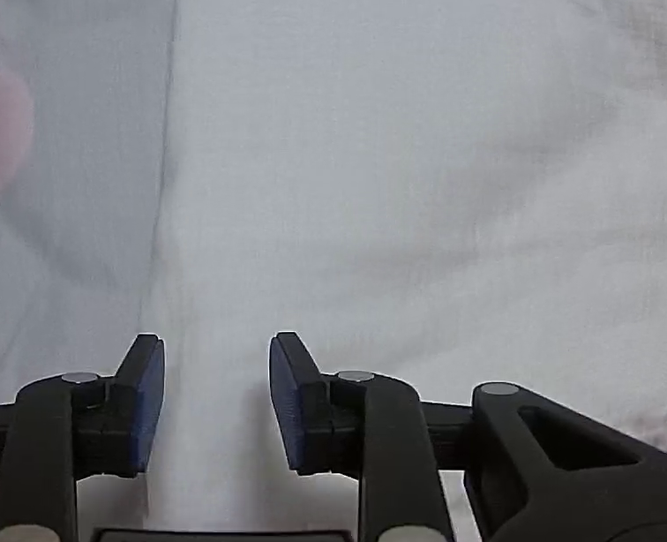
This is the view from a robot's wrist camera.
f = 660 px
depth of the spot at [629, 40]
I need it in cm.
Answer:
It's roughly 29 centimeters from the lens.
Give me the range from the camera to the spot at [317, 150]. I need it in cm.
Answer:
24 centimeters, roughly.
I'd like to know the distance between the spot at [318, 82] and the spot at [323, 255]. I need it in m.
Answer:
They're about 0.07 meters apart.
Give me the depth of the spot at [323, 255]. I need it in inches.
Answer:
I'd say 9 inches.
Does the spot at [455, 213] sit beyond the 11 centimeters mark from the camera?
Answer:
Yes
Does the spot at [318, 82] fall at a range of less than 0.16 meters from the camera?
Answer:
No
